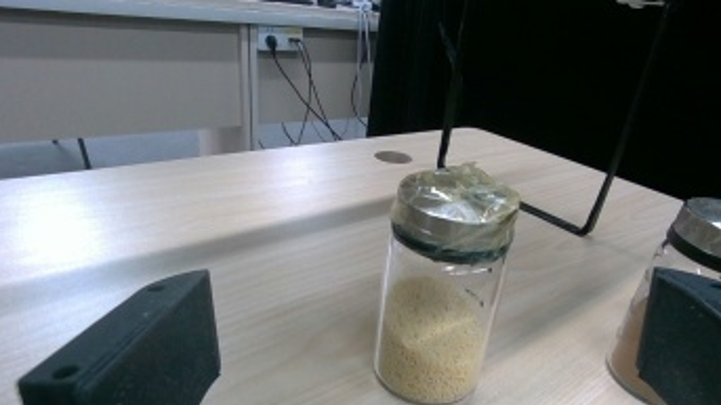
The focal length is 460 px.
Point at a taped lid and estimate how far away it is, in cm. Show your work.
Pixel: (455, 210)
Endpoints: (392, 211), (516, 211)
Apparent size = 516 - 392 = 124 px
True size ≈ 5.3 cm
Distance = focal length * true size / apparent size = 460 * 5.3 / 124 = 19.7 cm
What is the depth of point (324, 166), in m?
0.532
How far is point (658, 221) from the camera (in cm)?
49.7
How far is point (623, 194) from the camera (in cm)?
56.1
